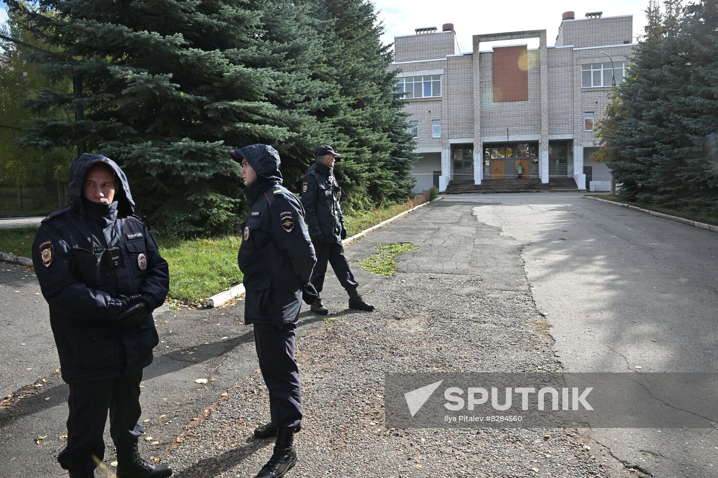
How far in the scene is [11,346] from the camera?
5621 millimetres

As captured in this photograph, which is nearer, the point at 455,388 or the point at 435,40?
the point at 455,388

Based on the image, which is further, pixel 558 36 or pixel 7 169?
pixel 558 36

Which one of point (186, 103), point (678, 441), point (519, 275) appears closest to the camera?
point (678, 441)

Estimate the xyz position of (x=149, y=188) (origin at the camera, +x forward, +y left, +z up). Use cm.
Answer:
(1080, 458, 110)

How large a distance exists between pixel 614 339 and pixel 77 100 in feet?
35.5

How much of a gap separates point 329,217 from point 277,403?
12.3 feet

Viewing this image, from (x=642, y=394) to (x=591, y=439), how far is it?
3.29 ft

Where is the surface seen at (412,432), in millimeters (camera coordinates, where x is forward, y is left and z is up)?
(3541, -384, -1389)

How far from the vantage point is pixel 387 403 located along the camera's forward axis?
399 centimetres

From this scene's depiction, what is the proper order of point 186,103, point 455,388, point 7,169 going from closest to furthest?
point 455,388
point 186,103
point 7,169

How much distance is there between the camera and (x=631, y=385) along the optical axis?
14.0ft

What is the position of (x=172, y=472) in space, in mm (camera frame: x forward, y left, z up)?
(3123, 1181, -1474)

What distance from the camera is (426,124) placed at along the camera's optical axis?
5106 centimetres

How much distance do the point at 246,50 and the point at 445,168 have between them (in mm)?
40886

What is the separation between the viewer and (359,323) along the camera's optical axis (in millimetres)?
6242

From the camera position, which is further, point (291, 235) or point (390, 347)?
point (390, 347)

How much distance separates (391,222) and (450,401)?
550 inches

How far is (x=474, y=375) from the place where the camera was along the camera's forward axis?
4473 millimetres

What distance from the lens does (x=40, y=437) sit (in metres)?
3.61

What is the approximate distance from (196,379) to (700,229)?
1481 centimetres

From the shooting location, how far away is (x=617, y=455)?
3195 millimetres

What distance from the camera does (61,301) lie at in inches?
105
